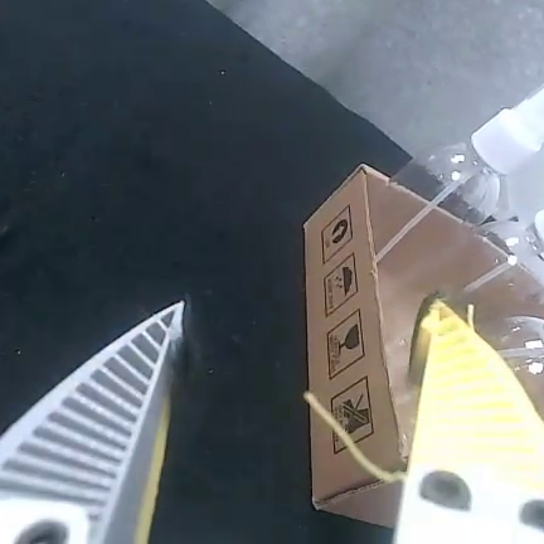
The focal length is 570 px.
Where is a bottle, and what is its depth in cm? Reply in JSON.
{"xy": [457, 178], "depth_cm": 25.5}
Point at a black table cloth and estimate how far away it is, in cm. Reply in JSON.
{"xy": [93, 156], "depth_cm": 27.6}
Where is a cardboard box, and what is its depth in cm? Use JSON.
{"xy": [363, 301], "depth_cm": 23.9}
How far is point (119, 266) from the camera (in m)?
0.245
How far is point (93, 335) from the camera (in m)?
0.218
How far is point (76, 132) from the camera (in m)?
0.279
